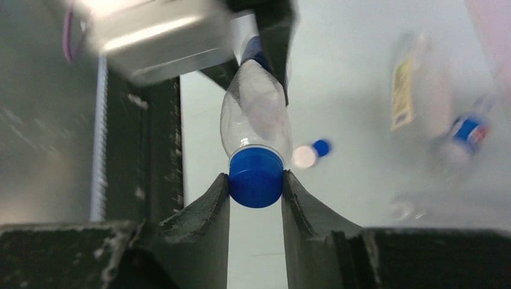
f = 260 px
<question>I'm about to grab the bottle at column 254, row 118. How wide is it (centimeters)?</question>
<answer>4.5 cm</answer>
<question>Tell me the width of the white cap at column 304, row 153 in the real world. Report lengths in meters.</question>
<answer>It's about 0.043 m across.</answer>
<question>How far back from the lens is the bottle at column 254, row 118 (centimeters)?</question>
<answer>Roughly 15.5 cm from the viewpoint.</answer>
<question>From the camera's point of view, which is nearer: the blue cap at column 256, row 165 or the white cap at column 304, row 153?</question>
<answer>Pretty sure it's the blue cap.</answer>
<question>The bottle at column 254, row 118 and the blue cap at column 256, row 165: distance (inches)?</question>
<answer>Roughly 1.5 in.</answer>
